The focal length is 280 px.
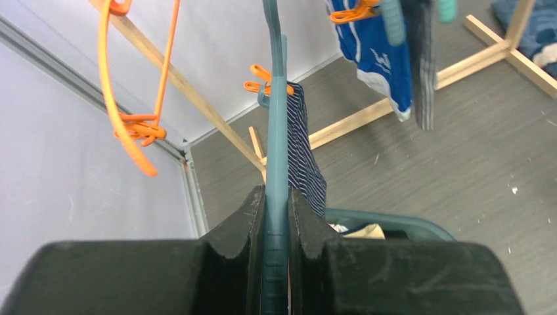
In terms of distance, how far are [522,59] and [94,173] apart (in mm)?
879

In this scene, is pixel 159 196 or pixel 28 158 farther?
pixel 159 196

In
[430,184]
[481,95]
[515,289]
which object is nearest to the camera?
[515,289]

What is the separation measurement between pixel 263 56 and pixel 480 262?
77.4cm

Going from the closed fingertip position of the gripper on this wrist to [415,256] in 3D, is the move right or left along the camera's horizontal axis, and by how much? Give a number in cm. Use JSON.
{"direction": "right", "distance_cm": 1.9}

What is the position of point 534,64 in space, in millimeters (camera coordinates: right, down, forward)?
(512, -189, 561)

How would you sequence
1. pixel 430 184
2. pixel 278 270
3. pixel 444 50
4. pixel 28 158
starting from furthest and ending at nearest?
pixel 444 50, pixel 430 184, pixel 28 158, pixel 278 270

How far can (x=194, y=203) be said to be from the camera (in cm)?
75.9

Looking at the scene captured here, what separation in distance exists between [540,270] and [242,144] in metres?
0.55

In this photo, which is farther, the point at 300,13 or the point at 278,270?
the point at 300,13

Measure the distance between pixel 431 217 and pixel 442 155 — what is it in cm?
13.1

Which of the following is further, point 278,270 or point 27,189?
point 27,189

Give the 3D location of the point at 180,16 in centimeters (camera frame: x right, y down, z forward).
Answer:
(-21.1, -31.2, 61.2)

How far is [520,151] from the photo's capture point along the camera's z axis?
1.697 feet

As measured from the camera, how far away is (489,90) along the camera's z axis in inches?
23.23

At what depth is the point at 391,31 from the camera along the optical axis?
250 millimetres

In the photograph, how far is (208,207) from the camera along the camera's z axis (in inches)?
28.82

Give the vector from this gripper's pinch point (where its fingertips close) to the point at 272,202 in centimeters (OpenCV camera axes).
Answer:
(0.0, 0.1, -2.6)

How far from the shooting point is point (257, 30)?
0.69 meters

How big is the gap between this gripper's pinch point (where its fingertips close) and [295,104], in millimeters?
70

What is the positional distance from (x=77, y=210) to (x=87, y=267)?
534mm

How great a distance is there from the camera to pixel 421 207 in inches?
21.21

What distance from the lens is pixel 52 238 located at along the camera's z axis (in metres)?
0.40

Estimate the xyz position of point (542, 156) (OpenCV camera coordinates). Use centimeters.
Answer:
(47.1, -0.5, 50.0)

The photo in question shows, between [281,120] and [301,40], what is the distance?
2.207 ft

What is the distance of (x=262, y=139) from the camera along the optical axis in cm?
76.8

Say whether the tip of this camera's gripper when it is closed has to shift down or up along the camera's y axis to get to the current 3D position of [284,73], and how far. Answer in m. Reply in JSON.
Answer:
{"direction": "up", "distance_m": 0.070}
